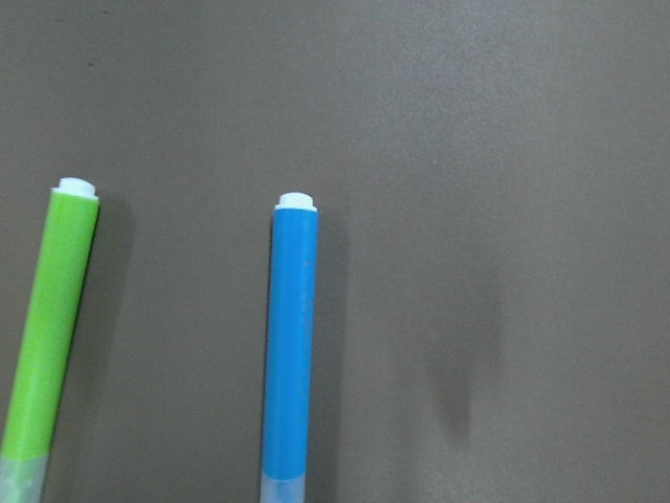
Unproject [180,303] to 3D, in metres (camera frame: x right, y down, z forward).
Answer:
(-0.057, 0.020, 0.178)

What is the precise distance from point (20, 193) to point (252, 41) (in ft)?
0.340

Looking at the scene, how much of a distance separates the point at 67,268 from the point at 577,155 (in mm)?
190

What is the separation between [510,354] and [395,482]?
6.3 centimetres

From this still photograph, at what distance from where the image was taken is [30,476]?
166 millimetres

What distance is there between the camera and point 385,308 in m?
0.179

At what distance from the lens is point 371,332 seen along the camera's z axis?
179mm

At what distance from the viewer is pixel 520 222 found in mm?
181

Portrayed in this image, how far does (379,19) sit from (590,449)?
0.588 feet

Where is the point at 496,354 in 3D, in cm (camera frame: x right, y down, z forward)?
(6.0, 3.9, 17.9)

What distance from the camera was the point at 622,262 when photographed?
0.181 m

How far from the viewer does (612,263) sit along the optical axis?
0.594ft

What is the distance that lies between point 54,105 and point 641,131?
8.74 inches

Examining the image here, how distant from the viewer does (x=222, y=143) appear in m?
0.181

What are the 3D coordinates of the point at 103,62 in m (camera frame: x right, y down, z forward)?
(-0.088, -0.071, 0.182)

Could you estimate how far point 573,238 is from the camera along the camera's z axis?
181 mm

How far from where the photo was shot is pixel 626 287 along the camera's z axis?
0.181 metres

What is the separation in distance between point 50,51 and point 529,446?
232 millimetres
